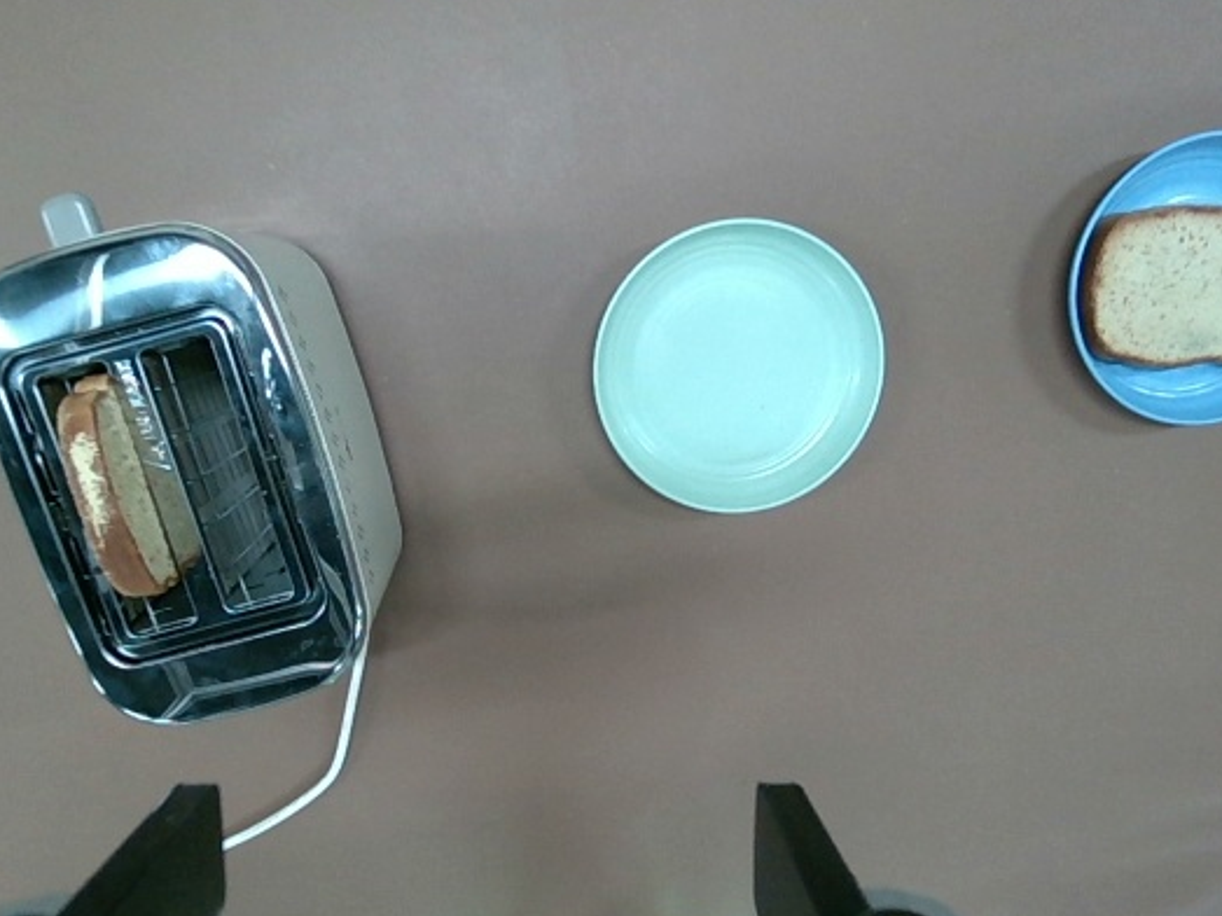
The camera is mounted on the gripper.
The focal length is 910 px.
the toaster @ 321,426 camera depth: 0.46 meters
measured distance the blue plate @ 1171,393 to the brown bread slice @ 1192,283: 0.08 meters
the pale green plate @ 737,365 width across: 0.20 meters
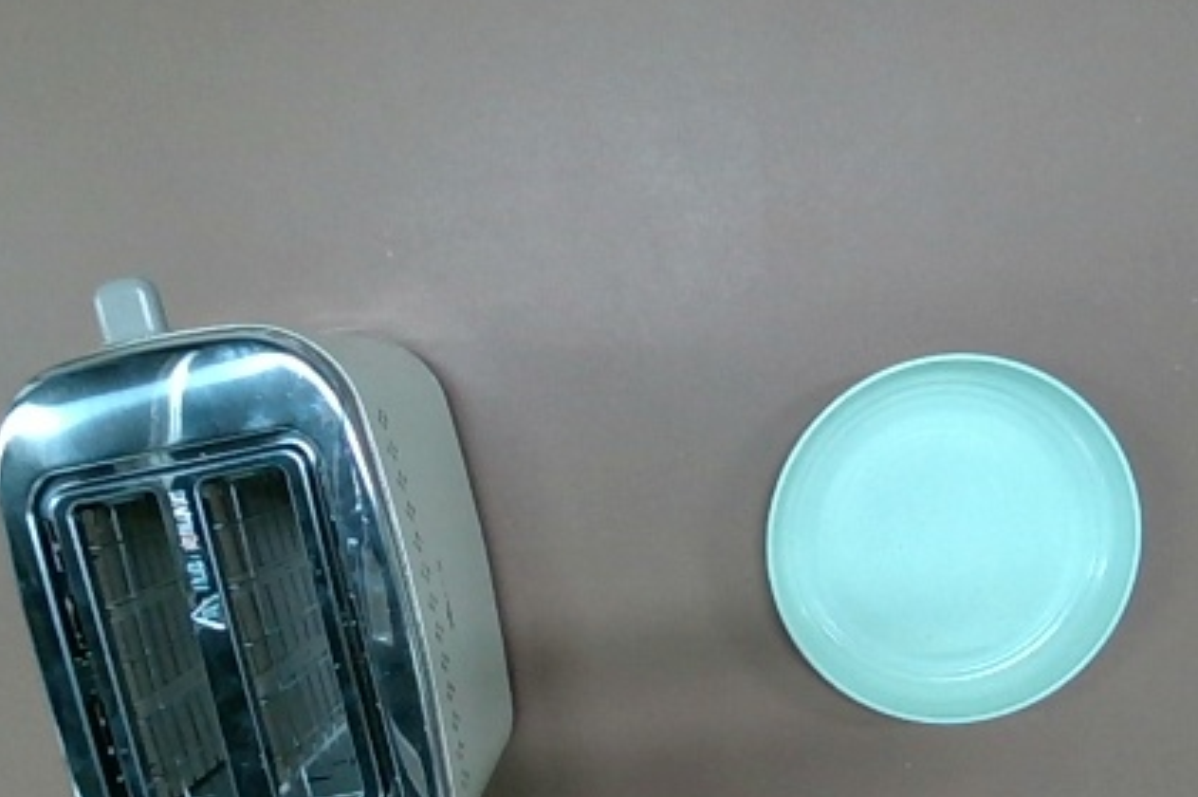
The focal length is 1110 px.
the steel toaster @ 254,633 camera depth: 0.44 meters
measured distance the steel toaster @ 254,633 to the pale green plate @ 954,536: 0.36 meters
